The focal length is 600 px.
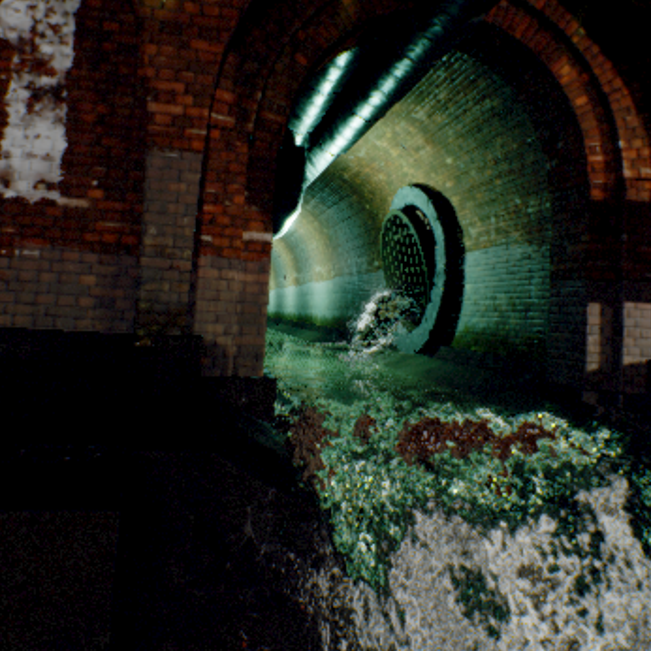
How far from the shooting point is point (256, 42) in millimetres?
5087

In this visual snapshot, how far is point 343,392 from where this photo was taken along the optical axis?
929cm

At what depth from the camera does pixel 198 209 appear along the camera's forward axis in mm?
5171

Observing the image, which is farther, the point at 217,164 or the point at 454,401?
the point at 454,401

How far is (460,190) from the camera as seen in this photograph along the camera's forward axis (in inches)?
404

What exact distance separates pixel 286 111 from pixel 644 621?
457 centimetres

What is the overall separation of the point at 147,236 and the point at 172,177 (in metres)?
0.53

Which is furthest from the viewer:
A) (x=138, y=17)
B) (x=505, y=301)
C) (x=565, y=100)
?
(x=505, y=301)

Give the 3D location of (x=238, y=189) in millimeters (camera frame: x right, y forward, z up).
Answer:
(-767, 5138, 1208)

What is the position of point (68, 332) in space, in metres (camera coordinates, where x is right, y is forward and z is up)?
(-2.09, 4.90, -0.03)

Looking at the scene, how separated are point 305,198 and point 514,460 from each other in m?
14.2

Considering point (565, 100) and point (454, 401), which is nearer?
point (565, 100)

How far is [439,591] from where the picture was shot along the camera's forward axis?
324 centimetres

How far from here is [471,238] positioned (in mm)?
10106

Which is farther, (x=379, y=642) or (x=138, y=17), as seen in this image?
(x=138, y=17)

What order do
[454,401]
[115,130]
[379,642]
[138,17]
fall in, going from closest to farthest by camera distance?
1. [379,642]
2. [138,17]
3. [115,130]
4. [454,401]

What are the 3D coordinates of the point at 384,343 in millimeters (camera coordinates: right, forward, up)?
(1374, 14248, -344)

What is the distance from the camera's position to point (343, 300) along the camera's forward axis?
18.8m

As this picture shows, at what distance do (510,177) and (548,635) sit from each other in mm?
6491

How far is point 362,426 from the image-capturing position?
6603 millimetres

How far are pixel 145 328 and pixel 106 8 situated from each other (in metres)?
2.79

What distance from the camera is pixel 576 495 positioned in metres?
4.72

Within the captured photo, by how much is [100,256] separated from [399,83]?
3.94 metres
